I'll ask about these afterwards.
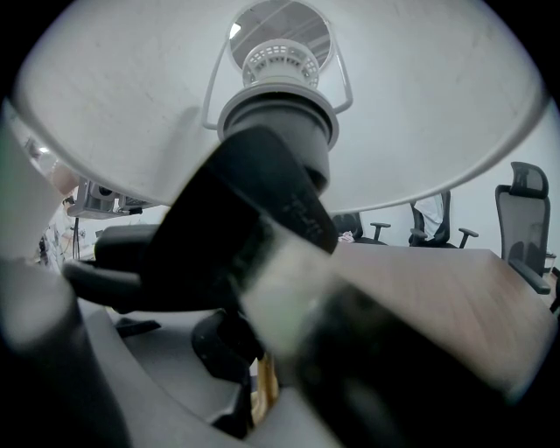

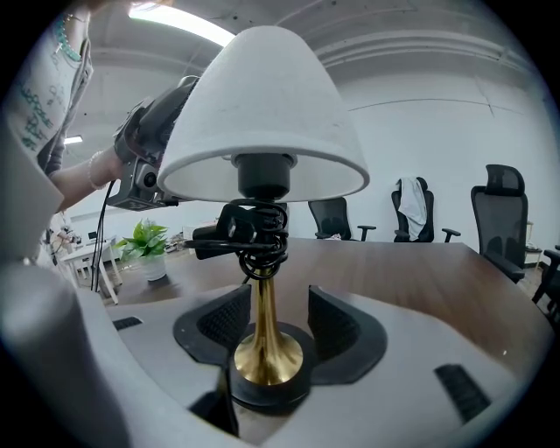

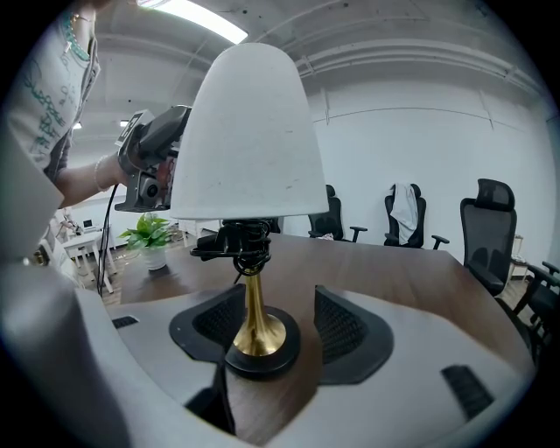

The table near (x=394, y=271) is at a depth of 0.32 metres.
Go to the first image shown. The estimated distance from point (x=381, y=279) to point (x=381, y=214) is 1.43 metres.
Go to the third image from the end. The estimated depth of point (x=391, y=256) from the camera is 0.35 metres.
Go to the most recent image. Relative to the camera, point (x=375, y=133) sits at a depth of 1.25 metres.
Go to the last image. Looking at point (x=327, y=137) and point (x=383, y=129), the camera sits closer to point (x=383, y=129).
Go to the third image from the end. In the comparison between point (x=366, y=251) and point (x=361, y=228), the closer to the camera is point (x=366, y=251).
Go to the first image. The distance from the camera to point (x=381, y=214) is 1.31 metres.
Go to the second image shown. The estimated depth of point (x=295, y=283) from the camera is 0.32 metres.
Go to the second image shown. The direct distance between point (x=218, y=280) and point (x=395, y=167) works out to 1.91 metres.
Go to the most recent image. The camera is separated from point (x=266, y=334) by 0.16 metres.
